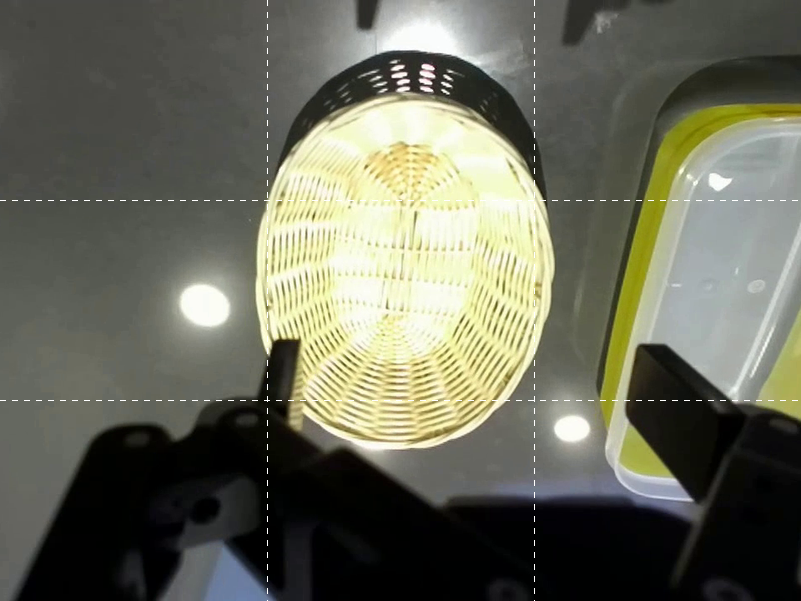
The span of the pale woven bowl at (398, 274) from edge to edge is 6.4 inches.
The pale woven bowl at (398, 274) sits 15.6 inches from the camera.
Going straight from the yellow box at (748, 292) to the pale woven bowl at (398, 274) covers 8.4 inches.
